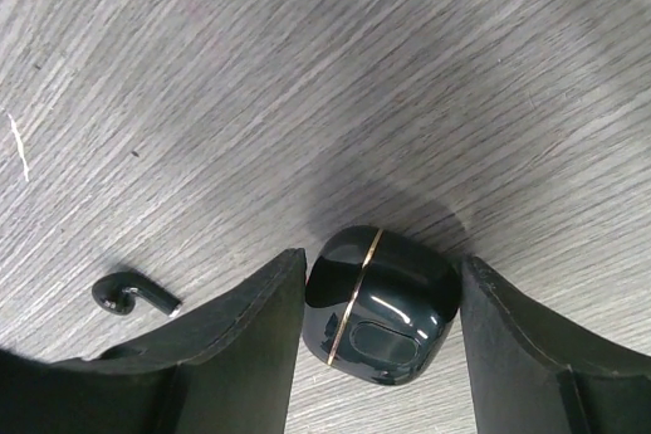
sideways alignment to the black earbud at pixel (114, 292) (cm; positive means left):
10.0
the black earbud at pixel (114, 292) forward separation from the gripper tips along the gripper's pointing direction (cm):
1.0
